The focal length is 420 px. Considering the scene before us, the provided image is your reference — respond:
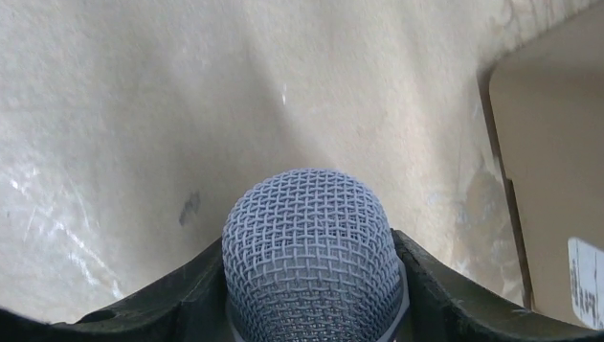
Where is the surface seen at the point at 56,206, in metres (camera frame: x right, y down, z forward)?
(-0.078, 0.011, 0.135)

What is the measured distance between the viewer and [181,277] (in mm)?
98

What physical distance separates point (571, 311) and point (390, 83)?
14.6 centimetres

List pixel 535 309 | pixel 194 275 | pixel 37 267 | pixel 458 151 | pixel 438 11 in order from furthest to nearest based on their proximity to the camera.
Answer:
pixel 535 309, pixel 458 151, pixel 438 11, pixel 37 267, pixel 194 275

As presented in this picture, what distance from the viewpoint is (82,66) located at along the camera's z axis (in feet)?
0.417

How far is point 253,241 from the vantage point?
105 millimetres

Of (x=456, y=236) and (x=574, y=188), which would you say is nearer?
(x=574, y=188)

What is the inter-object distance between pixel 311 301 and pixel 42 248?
95mm

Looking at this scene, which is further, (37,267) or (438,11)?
(438,11)

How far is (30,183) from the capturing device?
13.1 centimetres

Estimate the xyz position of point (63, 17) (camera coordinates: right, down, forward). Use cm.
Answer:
(-6.8, -4.3, 12.2)

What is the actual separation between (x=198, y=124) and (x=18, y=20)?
0.056m

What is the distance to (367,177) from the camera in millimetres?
174

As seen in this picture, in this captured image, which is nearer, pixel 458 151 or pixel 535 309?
pixel 458 151

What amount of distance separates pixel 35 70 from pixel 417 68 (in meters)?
0.132

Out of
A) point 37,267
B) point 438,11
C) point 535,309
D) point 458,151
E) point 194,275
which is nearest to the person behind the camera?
point 194,275

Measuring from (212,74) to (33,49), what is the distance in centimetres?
5.0

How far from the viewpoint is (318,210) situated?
0.355 feet

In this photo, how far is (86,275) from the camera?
0.145 metres

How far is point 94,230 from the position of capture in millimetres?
142

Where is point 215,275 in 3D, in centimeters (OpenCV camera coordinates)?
(-2.1, 2.5, 10.1)

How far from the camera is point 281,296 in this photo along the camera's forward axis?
0.101 m

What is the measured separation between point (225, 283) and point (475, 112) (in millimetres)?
136
